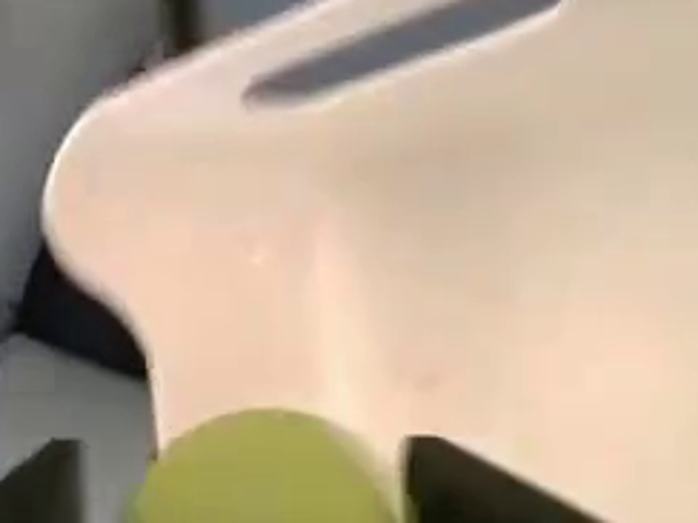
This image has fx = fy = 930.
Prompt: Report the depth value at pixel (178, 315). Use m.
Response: 0.193 m.

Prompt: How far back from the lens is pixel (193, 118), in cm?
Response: 16.9 cm.

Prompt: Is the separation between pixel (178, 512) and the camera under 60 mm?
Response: No.

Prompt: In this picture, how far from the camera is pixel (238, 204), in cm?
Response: 20.0 cm.

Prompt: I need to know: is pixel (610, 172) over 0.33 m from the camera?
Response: No.

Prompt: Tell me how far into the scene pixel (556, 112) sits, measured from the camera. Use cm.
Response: 19.2 cm.

